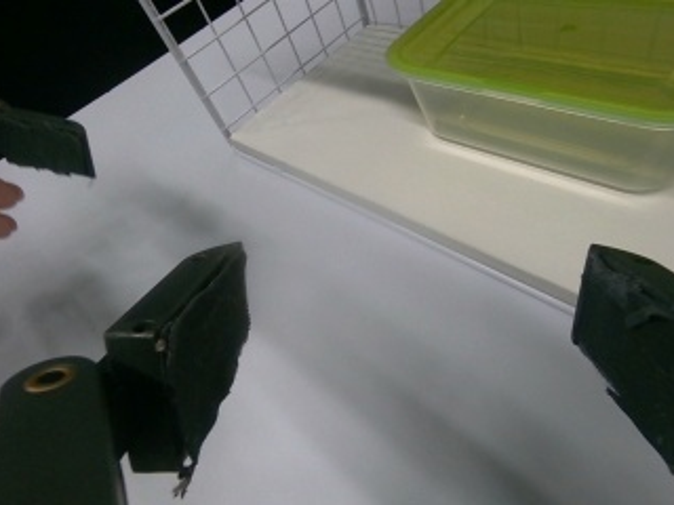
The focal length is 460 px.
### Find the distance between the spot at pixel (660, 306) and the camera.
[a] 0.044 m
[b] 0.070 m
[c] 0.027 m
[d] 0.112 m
b

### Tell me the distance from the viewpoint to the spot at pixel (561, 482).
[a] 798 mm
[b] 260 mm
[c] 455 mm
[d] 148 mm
d

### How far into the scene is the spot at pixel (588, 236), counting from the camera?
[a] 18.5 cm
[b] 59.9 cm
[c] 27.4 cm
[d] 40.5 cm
a

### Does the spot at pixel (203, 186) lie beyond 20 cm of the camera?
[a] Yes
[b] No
a

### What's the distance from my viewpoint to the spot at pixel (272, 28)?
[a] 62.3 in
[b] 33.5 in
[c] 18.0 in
c

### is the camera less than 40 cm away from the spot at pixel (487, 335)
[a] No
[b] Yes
b

